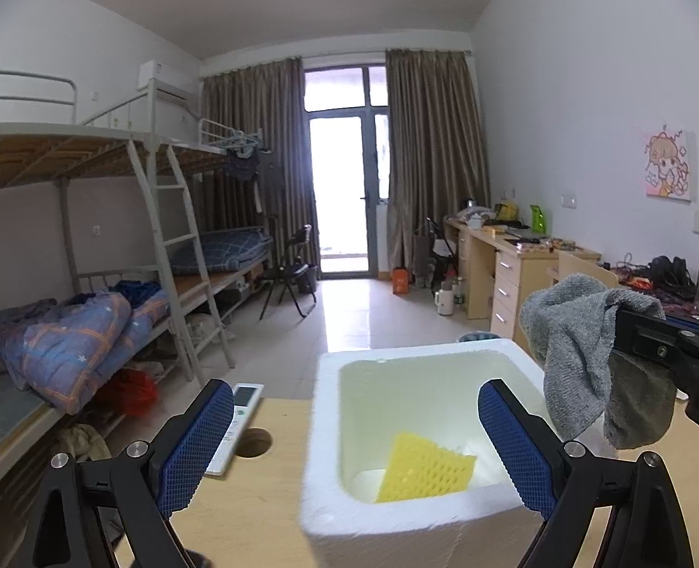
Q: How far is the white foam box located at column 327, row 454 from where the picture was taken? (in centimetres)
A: Somewhere near 15.4 cm.
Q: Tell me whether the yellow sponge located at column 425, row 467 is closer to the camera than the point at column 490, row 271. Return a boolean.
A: True
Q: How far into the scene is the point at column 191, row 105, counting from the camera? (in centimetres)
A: The camera is 302.5 cm from the point at column 191, row 105.
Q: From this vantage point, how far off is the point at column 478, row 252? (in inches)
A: The depth is 89.2 in.
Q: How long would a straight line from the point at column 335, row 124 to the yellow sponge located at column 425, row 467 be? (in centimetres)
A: It comes to 373.9 cm.
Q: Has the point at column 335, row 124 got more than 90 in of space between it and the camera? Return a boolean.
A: True
